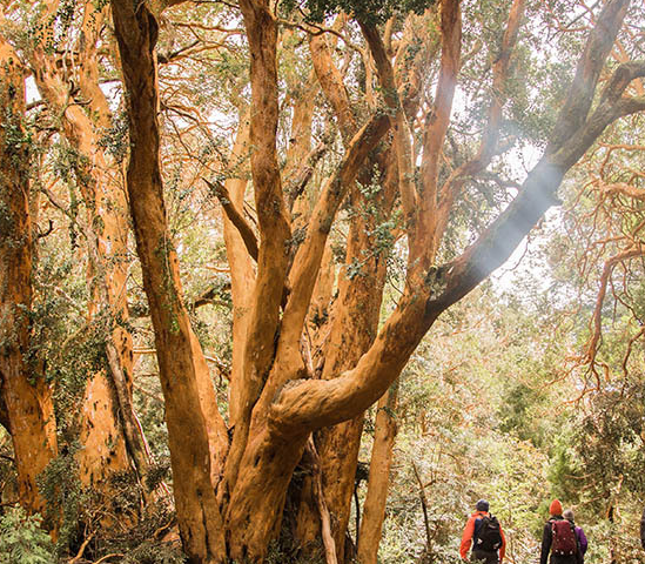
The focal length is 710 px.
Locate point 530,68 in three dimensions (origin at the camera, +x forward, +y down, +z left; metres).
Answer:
(9.44, -2.82, -2.76)

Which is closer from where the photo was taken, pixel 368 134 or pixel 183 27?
pixel 368 134

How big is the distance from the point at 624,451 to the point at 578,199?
175 inches

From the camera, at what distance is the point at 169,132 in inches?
374

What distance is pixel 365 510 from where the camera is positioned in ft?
26.1

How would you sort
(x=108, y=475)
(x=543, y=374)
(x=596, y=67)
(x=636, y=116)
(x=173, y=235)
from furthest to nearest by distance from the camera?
(x=543, y=374) → (x=636, y=116) → (x=108, y=475) → (x=173, y=235) → (x=596, y=67)

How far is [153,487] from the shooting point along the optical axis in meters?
8.58

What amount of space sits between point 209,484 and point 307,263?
234 cm

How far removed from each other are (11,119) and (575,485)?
15.7 m

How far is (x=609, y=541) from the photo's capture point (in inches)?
572

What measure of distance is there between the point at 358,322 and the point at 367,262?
2.39 feet

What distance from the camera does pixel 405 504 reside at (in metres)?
13.0

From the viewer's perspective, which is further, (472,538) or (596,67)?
(472,538)

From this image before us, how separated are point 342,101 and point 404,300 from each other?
3.66m

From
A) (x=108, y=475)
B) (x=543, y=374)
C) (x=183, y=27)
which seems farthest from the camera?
(x=543, y=374)

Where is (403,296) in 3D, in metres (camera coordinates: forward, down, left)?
(5.72, 0.12, -0.66)

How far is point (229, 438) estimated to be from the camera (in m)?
7.99

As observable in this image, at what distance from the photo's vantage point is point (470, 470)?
15.1 m

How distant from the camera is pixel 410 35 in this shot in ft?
26.2

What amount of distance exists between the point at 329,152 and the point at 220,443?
3765 mm

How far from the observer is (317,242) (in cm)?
723

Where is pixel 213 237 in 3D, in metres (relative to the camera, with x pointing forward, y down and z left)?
(13.12, -0.79, 1.97)

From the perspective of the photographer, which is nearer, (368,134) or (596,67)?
(596,67)
